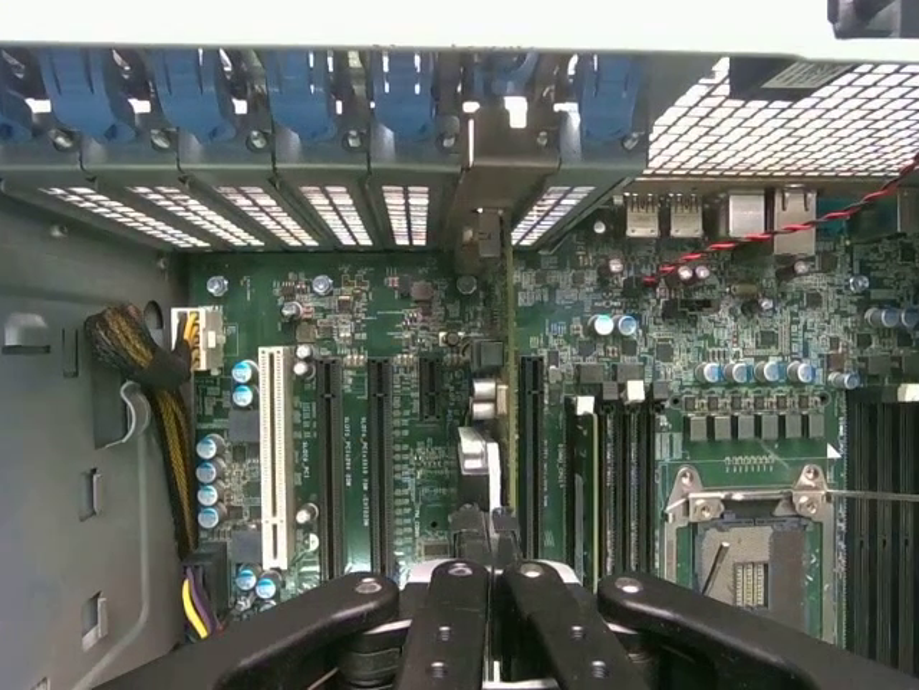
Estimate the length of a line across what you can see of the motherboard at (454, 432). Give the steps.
Actual span ≈ 27.5 cm
Edge pixels: (197, 436), (846, 428)
Span in the image = √((846 - 197)² + (436 - 428)²) = 649 px
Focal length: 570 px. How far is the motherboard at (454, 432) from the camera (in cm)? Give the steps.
Distance from the camera = focal length × actual span / span in the image = 570 × 27.5 / 649 = 24.2 cm
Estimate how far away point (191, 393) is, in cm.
22.4
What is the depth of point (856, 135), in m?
0.16
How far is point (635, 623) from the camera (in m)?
0.10
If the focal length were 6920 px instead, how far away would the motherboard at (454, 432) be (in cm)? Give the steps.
Distance from the camera = focal length × actual span / span in the image = 6920 × 27.5 / 649 = 293.2 cm
